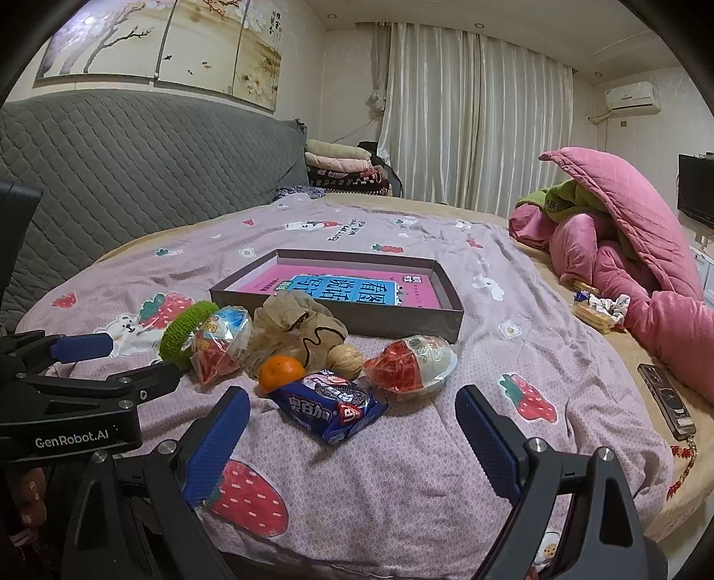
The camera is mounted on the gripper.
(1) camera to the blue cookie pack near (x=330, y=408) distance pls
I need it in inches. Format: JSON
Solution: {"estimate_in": 6.7}
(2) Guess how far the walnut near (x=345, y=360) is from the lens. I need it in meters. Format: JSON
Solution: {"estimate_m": 0.237}
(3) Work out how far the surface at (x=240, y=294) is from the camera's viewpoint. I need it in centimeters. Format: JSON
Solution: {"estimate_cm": 30.1}
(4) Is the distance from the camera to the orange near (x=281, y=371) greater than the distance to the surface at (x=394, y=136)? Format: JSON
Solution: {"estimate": false}
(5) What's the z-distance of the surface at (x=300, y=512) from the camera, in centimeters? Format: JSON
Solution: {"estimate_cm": 13.8}
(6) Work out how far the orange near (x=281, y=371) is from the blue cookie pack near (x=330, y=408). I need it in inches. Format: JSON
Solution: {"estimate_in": 2.3}
